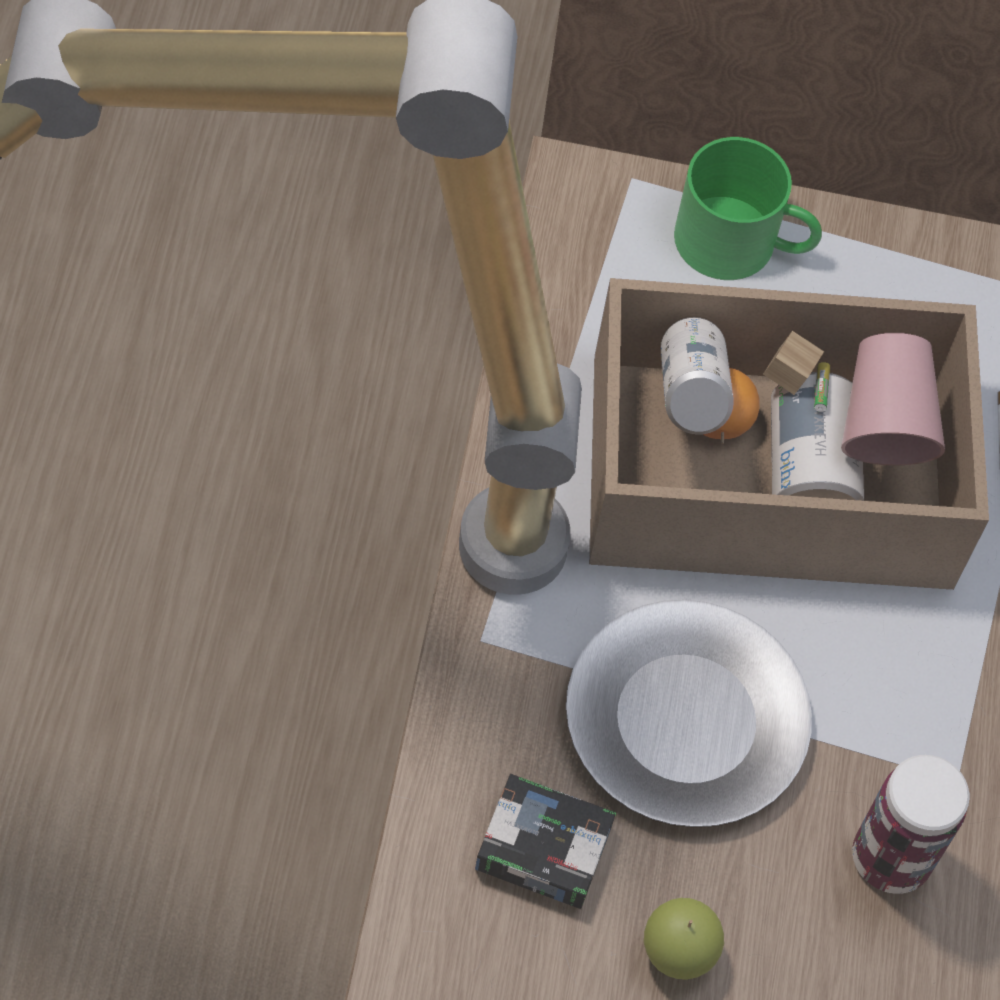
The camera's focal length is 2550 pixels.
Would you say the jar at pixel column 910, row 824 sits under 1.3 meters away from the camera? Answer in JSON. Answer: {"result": false}
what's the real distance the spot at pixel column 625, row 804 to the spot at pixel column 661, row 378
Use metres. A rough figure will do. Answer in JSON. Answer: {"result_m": 0.4}
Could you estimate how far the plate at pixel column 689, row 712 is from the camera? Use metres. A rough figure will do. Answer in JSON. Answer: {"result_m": 2.0}
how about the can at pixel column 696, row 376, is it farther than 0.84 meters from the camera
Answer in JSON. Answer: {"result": true}
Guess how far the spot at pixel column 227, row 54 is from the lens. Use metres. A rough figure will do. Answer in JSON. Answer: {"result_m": 1.6}
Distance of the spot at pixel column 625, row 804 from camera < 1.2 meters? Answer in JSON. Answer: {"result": false}
